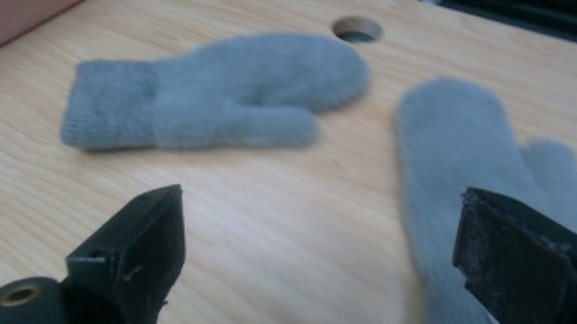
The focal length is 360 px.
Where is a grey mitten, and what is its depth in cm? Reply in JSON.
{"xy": [233, 95], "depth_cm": 26.0}
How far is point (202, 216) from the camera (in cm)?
23.2
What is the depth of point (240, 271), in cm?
21.0
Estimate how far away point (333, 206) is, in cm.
23.6
